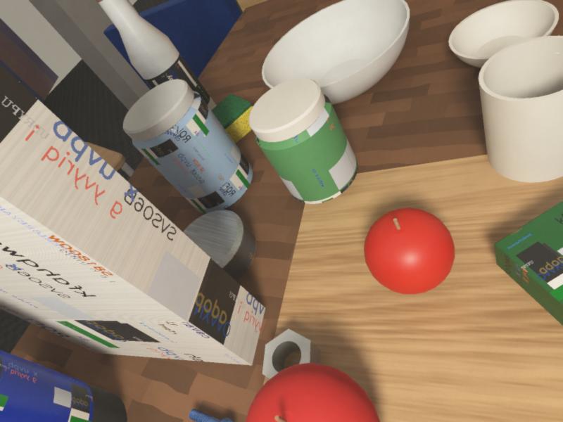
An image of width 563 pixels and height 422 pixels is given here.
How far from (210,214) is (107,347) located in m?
0.165

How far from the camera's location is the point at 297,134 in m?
0.338

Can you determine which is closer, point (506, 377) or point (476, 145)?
point (506, 377)

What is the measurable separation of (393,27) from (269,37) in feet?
0.937

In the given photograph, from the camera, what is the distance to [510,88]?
1.063 ft

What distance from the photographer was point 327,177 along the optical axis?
0.374m

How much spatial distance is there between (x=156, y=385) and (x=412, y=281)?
0.820 ft

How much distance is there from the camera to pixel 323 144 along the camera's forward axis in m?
0.350

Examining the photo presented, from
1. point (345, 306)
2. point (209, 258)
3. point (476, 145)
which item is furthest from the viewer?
point (476, 145)

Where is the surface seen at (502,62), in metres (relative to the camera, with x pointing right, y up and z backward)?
(0.172, 0.115, -0.305)

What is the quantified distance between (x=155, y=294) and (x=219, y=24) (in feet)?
4.359

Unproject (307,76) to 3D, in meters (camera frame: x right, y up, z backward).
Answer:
(0.037, 0.189, -0.554)

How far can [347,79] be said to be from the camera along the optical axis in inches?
16.57

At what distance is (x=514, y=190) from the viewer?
319 millimetres

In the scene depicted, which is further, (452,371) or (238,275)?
(238,275)

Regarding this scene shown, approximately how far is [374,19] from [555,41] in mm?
280

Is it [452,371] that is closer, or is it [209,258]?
[452,371]

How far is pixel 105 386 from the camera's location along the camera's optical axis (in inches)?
15.26

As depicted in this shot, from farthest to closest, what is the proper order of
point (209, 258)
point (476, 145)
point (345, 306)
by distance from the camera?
point (476, 145)
point (345, 306)
point (209, 258)

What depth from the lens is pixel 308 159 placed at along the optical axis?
35.4 centimetres

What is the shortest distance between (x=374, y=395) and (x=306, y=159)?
0.197 metres

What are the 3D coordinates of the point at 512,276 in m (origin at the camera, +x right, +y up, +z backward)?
(0.161, -0.046, -0.275)

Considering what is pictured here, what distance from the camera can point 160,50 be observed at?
19.75 inches
